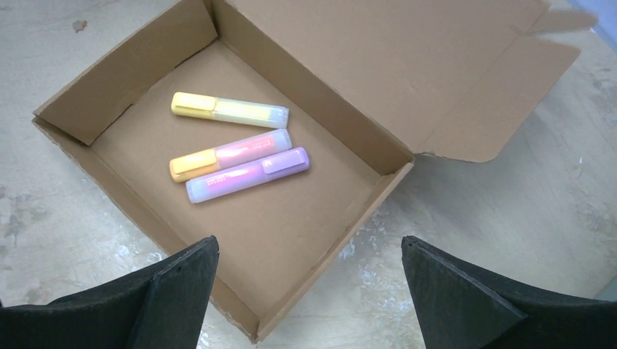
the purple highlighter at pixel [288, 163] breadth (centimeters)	2.2
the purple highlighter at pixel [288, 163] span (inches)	4.6
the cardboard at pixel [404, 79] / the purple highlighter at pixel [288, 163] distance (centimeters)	13.4
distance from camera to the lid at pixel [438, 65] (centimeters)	29.9
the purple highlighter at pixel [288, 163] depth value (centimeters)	30.1
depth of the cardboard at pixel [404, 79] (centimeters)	29.4
